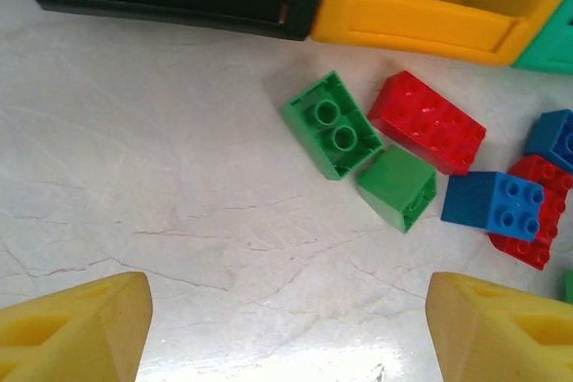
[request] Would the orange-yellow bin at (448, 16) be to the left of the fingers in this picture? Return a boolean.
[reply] False
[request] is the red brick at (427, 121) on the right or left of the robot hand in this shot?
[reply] Right.
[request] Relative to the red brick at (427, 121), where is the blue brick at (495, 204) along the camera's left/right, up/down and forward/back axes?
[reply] Right by 3.2 cm, down by 4.4 cm and back by 1.2 cm.
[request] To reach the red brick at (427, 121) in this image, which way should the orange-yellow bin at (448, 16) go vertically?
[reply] Down.
